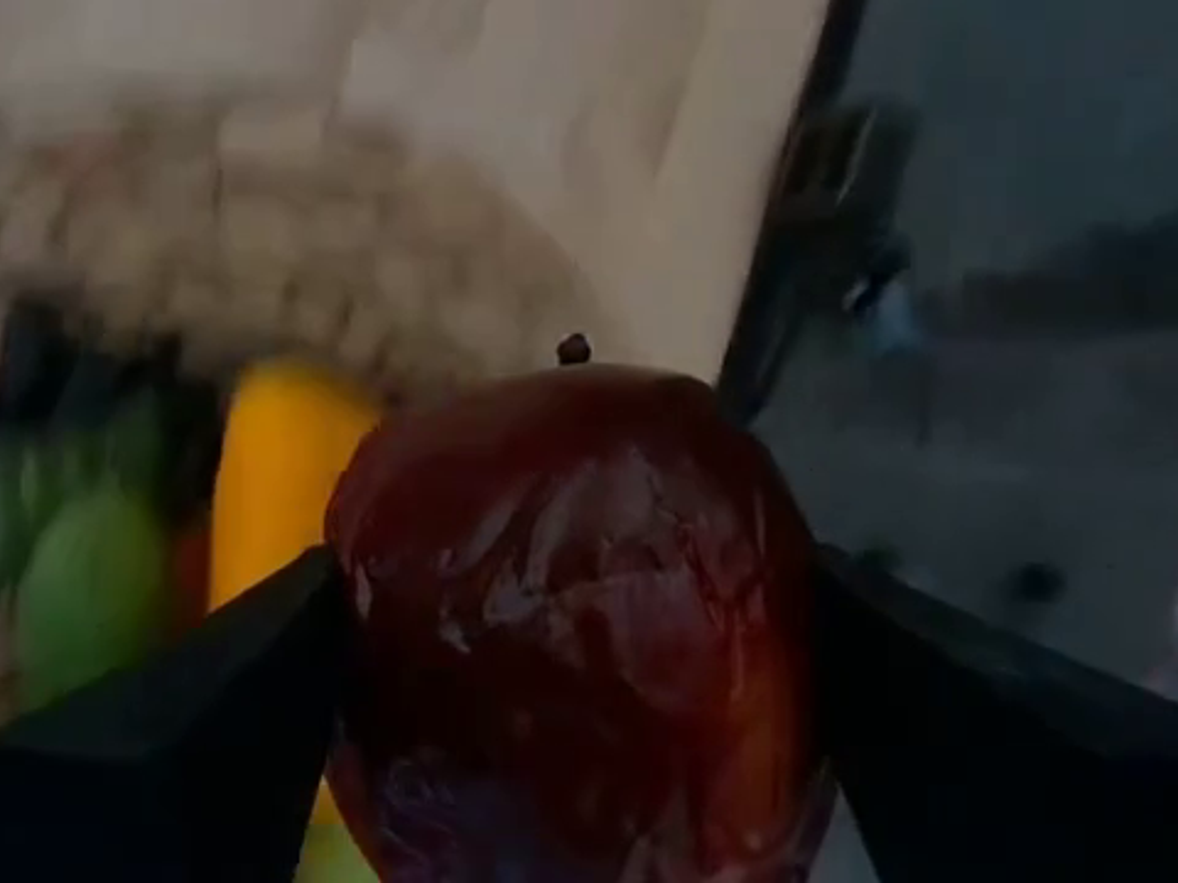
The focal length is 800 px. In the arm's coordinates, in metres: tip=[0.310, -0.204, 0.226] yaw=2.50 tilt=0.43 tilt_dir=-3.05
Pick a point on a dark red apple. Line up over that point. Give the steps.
Dark red apple: pixel (570, 616)
Going straight down, the gripper lands at: (574, 587)
Offset right in the picture ≈ -0.010 m
Offset up in the picture ≈ 0.002 m
Picture right, in the arm's axes = (cos(yaw), sin(yaw)) = (cos(2.50), sin(2.50)) = (-0.801, 0.598)
Picture up, in the arm's axes = (-sin(yaw), cos(yaw)) = (-0.598, -0.801)
Move = offset right × picture right + offset up × picture up = -0.010 × (-0.801, 0.598) + 0.002 × (-0.598, -0.801) = (0.007, -0.008) m
Target = tip + move = (0.310, -0.204) + (0.007, -0.008) = (0.317, -0.212) m
Distance to move = √(0.007² + (-0.008)²) = 0.011 m
Lined up to begin with (within 0.02 m)? 0.011 < 0.02, so yes
